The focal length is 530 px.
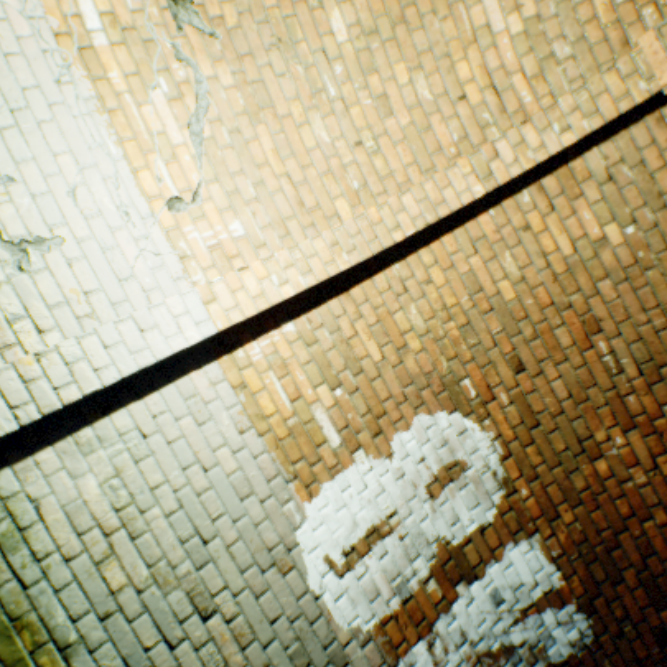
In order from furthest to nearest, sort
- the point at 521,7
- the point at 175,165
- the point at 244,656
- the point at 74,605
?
1. the point at 521,7
2. the point at 175,165
3. the point at 244,656
4. the point at 74,605

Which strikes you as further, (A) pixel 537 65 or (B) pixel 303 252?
(A) pixel 537 65

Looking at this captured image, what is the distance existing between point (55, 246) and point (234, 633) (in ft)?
7.09

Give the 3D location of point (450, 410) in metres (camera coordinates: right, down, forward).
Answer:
(0.79, 0.53, 3.57)

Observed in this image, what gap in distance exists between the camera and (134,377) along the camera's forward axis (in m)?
2.72

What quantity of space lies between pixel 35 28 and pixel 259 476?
2.62 m

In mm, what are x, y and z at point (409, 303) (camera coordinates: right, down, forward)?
(511, -197, 3583)

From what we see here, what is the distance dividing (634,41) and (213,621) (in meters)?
3.98

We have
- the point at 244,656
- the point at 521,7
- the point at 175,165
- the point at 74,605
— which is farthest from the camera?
the point at 521,7

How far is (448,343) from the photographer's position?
3610 mm

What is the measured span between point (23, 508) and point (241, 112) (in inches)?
99.2

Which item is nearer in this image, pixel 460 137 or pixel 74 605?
pixel 74 605

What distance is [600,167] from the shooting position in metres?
3.40

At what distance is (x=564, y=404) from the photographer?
3.64 metres

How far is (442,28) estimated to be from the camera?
11.4 feet

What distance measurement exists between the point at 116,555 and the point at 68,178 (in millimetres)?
1912

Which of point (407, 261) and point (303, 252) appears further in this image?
point (407, 261)

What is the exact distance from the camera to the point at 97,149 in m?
2.86

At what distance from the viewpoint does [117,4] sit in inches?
117

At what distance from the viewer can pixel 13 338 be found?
2463mm

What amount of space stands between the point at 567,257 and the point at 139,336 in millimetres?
2748

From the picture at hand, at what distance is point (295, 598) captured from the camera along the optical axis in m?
2.84

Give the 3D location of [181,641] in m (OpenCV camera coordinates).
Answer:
(-0.73, 1.49, 2.49)
